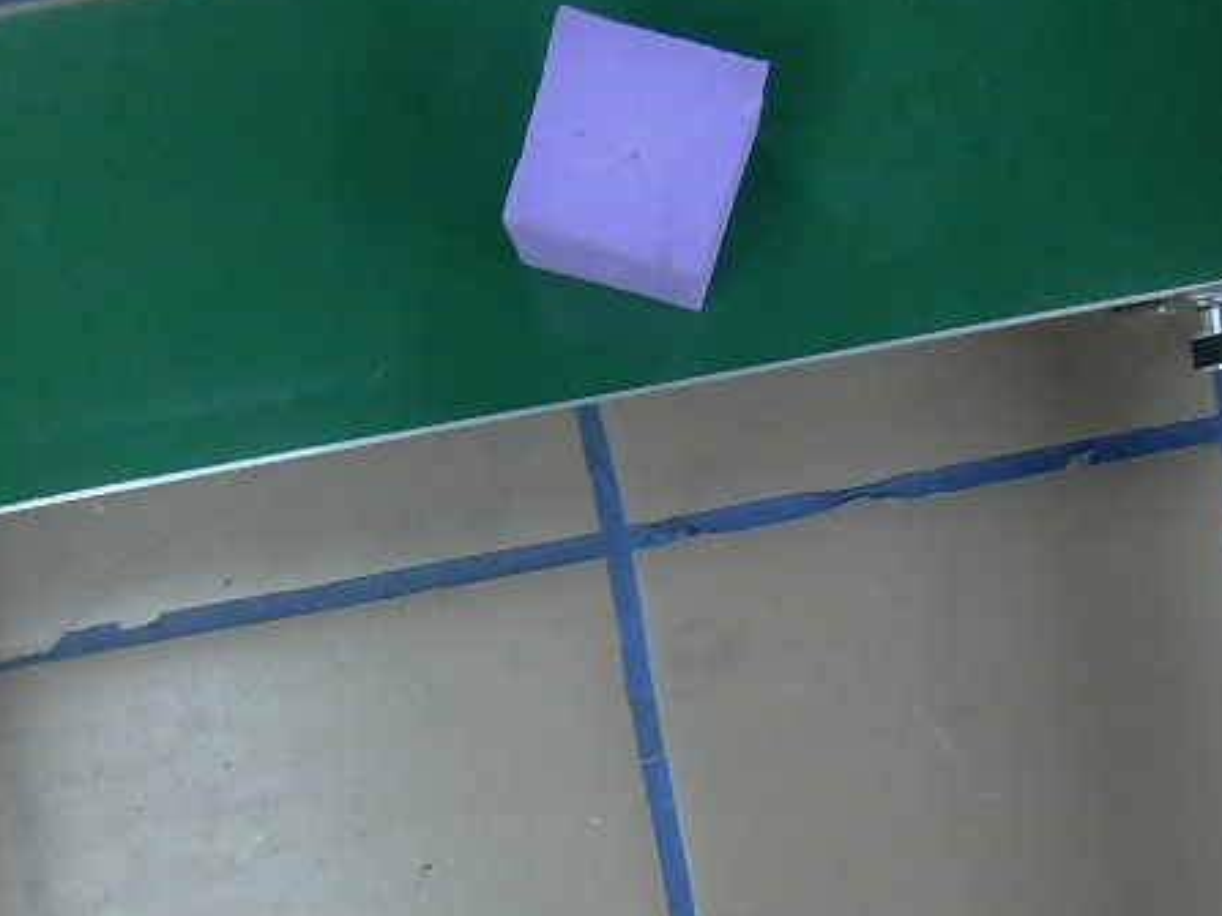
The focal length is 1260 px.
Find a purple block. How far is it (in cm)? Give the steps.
Location: (643, 116)
Edge pixels: (599, 284), (665, 35)
Span in the image = √((665 - 599)² + (284 - 35)²) = 258 px
Real span ≈ 7.1 cm
Distance = focal length · real span / span in the image = 1260 · 7.1 / 258 = 34.7 cm
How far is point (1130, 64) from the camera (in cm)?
39.7
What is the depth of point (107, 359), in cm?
38.9
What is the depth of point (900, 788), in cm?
49.0
